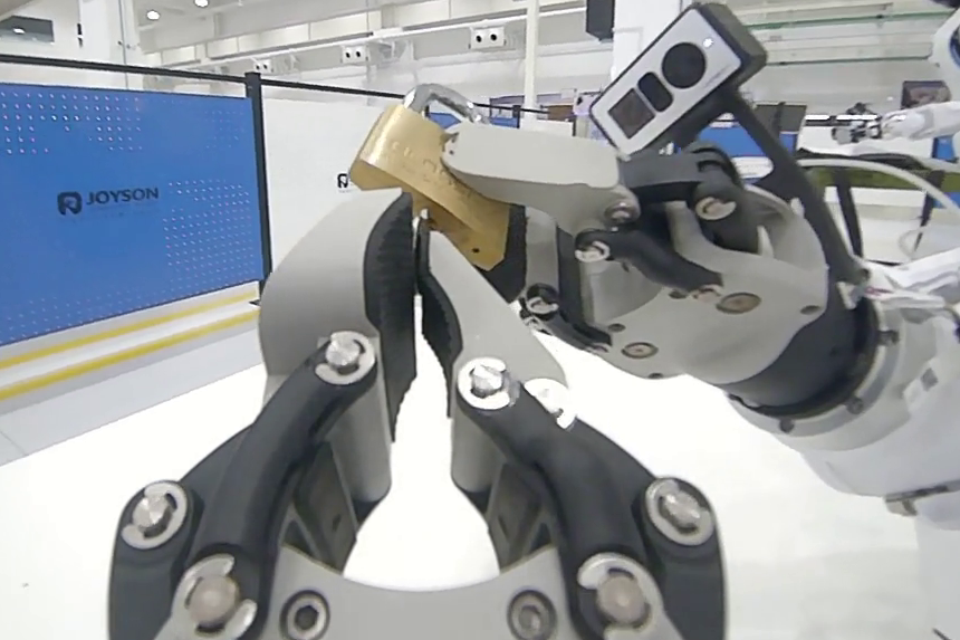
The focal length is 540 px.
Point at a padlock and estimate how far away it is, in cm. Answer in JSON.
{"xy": [420, 168], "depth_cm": 14.1}
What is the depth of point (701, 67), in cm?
20.9
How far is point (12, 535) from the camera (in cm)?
34.0
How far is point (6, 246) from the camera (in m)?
1.81
